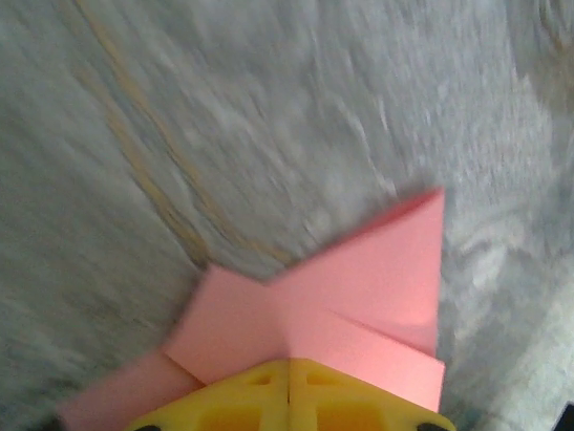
Prompt: Where along the depth axis is the folded salmon-pink paper plane @ (358, 289), counting from the camera in inches? Return JSON.
Response: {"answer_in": 4.0}

Prompt: Would you say the surface at (291, 258) or the surface at (242, 14) is farther from the camera? Return JSON.
Response: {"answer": "surface at (291, 258)"}

Prompt: Who's closer to the camera, the marble table @ (96, 132) or the surface at (425, 295)? Return JSON.
Response: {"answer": "marble table @ (96, 132)"}

Prompt: Tell me how far into the scene the surface at (373, 159) sits, measured from the camera. I need it in inches. Return JSON.
Response: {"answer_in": 3.7}

Prompt: camera to the surface at (515, 412) distance pls
I need it in inches. Return JSON.
Response: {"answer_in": 9.4}

